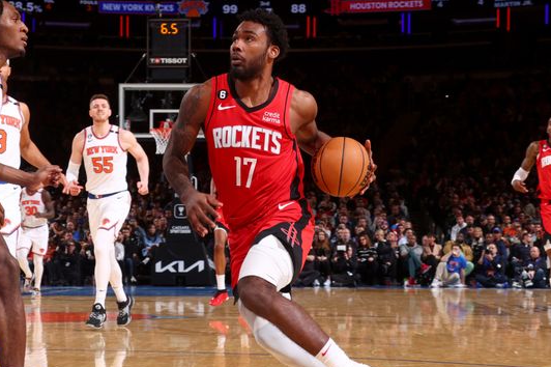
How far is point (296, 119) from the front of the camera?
4.76 meters

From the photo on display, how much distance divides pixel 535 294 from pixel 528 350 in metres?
8.66

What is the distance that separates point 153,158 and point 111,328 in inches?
810

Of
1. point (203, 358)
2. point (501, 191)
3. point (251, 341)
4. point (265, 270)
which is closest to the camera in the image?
point (265, 270)

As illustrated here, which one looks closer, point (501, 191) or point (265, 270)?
point (265, 270)

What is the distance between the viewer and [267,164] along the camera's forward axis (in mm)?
4652

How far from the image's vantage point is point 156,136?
55.6 ft

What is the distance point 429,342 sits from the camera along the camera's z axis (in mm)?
7852

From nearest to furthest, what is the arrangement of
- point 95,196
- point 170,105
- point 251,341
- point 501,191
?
point 251,341 < point 95,196 < point 170,105 < point 501,191

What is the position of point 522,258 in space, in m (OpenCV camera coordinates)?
(5.11, 1.56, 18.47)

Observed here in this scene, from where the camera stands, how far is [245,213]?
4692mm

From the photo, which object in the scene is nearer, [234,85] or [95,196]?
[234,85]

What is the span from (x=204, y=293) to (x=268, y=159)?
1067cm

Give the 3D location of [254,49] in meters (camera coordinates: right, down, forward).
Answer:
(-0.11, -0.71, 4.70)

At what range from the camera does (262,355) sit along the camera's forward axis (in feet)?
22.7

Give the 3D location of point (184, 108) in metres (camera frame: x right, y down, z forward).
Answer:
(-0.48, -0.40, 4.69)

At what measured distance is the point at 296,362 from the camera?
4320mm

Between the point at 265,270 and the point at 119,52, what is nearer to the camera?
the point at 265,270

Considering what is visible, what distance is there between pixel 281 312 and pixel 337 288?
13.1 m

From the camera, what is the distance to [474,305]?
12.7 m

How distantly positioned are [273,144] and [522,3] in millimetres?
26208

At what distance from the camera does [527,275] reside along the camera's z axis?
59.8 feet

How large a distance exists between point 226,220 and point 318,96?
2682cm
